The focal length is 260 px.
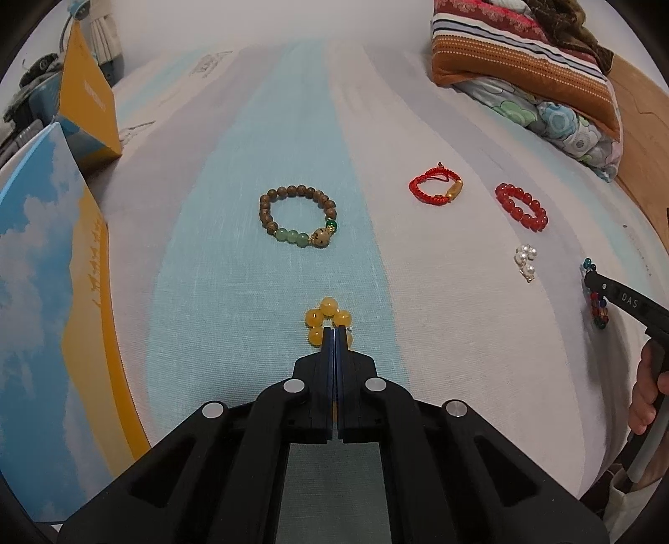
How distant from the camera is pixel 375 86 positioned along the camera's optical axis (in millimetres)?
452

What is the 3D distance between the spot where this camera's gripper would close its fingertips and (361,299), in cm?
3.3

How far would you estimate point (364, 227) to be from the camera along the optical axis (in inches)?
7.11

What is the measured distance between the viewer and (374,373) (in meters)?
0.081

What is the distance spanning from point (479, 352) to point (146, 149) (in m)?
0.425

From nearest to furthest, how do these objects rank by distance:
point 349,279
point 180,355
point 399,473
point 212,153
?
point 399,473
point 180,355
point 349,279
point 212,153

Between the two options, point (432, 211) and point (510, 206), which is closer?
point (432, 211)

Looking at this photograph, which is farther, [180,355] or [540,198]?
[540,198]

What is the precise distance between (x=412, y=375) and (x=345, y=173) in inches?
6.94

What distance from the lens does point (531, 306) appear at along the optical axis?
15.7 cm

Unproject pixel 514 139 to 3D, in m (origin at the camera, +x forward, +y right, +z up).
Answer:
(0.407, 0.406, 0.303)

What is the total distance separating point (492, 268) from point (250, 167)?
0.745ft

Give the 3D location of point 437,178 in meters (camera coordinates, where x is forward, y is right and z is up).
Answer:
(0.230, 0.105, 0.097)

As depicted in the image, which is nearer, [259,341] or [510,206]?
[259,341]

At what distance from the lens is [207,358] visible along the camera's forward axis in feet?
0.403

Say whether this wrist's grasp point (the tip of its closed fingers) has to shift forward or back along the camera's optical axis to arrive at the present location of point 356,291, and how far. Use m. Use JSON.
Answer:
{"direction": "forward", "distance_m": 0.022}

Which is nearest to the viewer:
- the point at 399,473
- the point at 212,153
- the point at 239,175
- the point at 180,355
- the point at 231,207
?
the point at 399,473

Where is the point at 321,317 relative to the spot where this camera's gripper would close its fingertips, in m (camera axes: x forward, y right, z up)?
(0.008, -0.006, 0.012)

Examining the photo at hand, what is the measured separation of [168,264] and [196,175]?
0.349 ft

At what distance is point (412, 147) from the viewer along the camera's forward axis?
10.68 inches

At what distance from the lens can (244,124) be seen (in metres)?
0.284

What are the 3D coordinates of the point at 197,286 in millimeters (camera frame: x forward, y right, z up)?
(145, -85, -7)

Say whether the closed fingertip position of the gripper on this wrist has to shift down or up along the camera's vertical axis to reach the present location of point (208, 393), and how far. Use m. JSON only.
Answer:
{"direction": "down", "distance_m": 0.027}

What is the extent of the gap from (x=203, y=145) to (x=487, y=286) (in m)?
0.320

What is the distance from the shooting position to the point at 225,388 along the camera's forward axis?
4.56 inches

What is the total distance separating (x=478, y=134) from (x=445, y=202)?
291 mm

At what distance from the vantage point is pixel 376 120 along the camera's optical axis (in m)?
0.319
